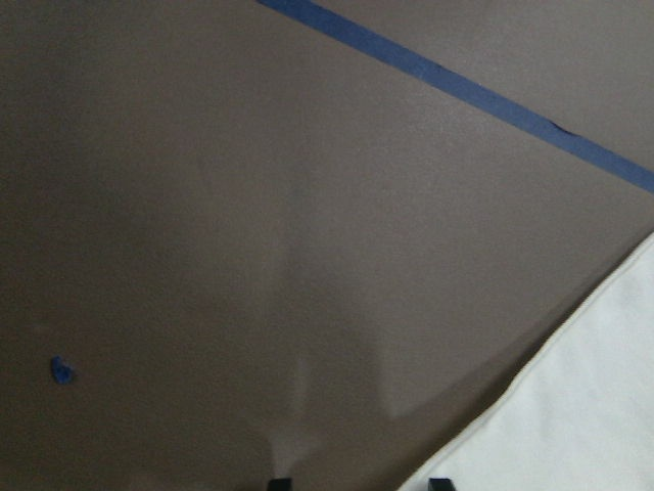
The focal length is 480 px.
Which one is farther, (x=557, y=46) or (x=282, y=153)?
(x=557, y=46)

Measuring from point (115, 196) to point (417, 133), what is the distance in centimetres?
11.2

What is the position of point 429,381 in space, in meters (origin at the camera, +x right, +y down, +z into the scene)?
(0.038, 0.049, 0.175)

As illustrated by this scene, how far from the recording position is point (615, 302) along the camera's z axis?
0.20 meters

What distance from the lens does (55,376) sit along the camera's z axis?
0.14m

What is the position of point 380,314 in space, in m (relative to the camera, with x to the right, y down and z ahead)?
(0.019, 0.024, 0.173)

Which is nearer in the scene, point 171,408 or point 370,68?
point 171,408

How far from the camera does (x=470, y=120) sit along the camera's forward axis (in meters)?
0.19

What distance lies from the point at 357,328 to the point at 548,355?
0.266ft

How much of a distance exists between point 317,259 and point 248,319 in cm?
3.2

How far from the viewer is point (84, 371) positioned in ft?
0.47

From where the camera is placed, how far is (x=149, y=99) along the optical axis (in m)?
0.16

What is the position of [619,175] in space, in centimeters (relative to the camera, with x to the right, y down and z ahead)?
(13.1, -3.3, 21.2)

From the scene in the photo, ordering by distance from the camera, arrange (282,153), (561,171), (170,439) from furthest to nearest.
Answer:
(561,171) > (282,153) > (170,439)

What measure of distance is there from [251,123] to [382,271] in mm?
71

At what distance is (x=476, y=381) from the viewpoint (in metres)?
0.18

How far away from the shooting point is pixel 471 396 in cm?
17.9

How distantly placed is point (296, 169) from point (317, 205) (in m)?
0.01

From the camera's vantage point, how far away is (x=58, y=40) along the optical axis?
153mm

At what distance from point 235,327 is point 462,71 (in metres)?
0.14

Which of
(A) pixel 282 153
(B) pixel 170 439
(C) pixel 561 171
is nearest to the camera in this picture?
(B) pixel 170 439

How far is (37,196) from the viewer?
14.6cm

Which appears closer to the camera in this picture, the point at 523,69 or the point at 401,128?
the point at 401,128
